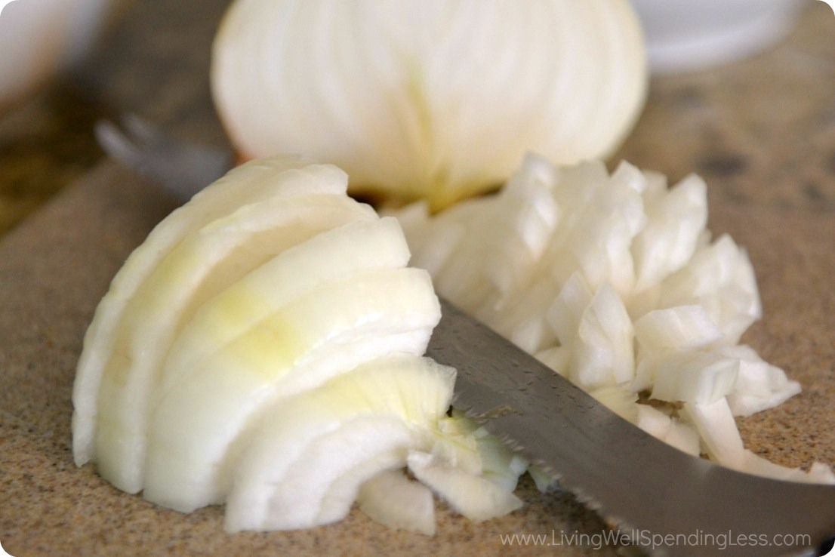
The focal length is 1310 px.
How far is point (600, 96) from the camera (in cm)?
33.0
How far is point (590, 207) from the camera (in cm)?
27.3
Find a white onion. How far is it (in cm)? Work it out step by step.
Pixel: (276, 364)
Endpoints: (109, 290), (524, 468)
Size in the image = sqrt((524 - 109)^2 + (468 - 290)^2) = 452 px
Actual size: about 8.0 cm
Distance from the camera = focal length * actual size / size in the image = 1310 * 8.0 / 452 = 23.2 cm
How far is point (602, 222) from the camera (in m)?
0.267
